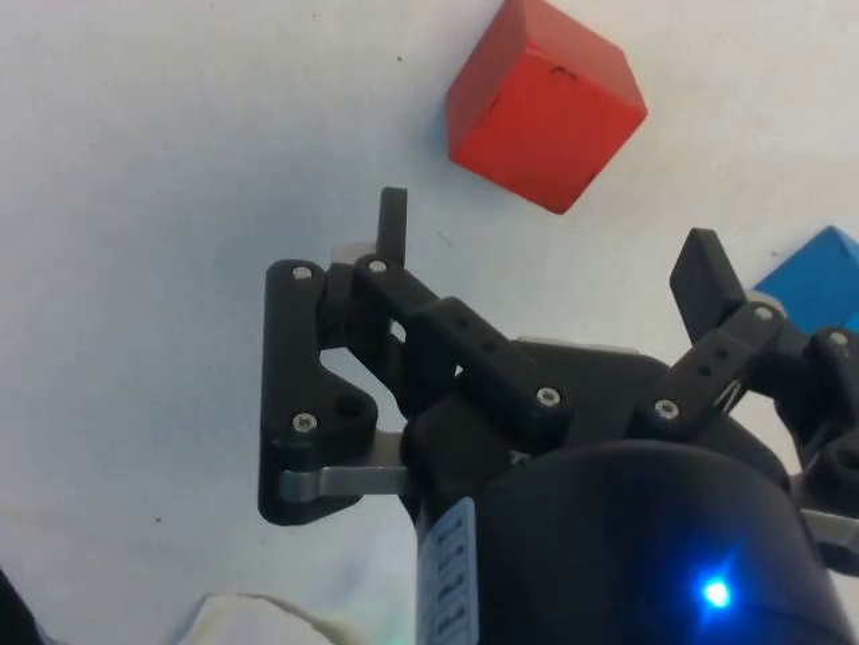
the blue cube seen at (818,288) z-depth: 359 mm.
